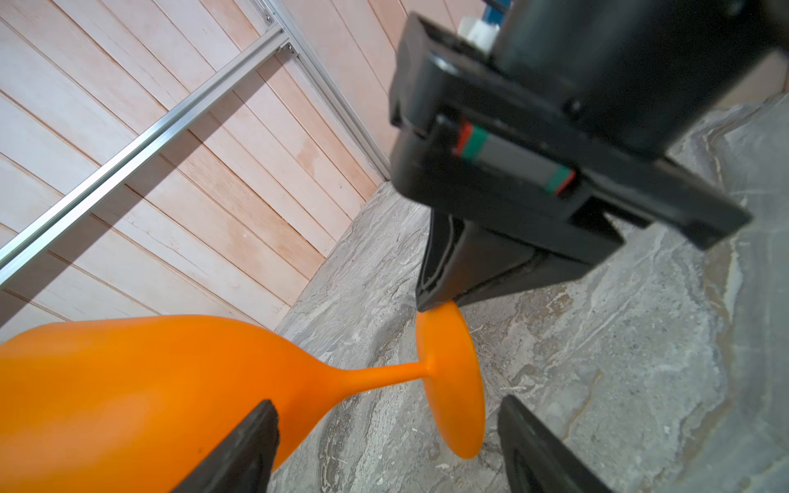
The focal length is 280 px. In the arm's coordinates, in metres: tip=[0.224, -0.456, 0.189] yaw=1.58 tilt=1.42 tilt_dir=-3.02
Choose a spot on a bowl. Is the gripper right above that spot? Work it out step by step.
Bowl: pixel (128, 385)
Spot straight below the gripper: below the picture
Gap right in the picture ~ -0.054 m
Gap up in the picture ~ -0.001 m
Picture right, in the arm's axes = (cos(yaw), sin(yaw)) = (cos(1.58), sin(1.58)) = (-0.009, 1.000)
Picture up, in the arm's axes = (-sin(yaw), cos(yaw)) = (-1.000, -0.009)
Move = gap right * picture right + gap up * picture up = -0.054 * (-0.009, 1.000) + (-0.001) * (-1.000, -0.009) = (0.001, -0.054) m
Target = tip + move = (0.224, -0.456) + (0.001, -0.054) = (0.225, -0.510) m
Distance to move = sqrt(0.001**2 + (-0.054)**2) = 0.054 m
Lined up (within 0.02 m)? 0.054 >= 0.02, so no
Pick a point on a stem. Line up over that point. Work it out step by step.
Stem: pixel (385, 374)
Spot straight below the gripper: below the picture
Gap right in the picture ~ -0.012 m
Gap up in the picture ~ 0.021 m
Picture right, in the arm's axes = (cos(yaw), sin(yaw)) = (cos(1.58), sin(1.58)) = (-0.009, 1.000)
Picture up, in the arm's axes = (-sin(yaw), cos(yaw)) = (-1.000, -0.009)
Move = gap right * picture right + gap up * picture up = -0.012 * (-0.009, 1.000) + 0.021 * (-1.000, -0.009) = (-0.021, -0.012) m
Target = tip + move = (0.224, -0.456) + (-0.021, -0.012) = (0.203, -0.468) m
Distance to move = sqrt((-0.021)**2 + (-0.012)**2) = 0.024 m
Lined up already (within 0.02 m)? 0.024 >= 0.02, so no
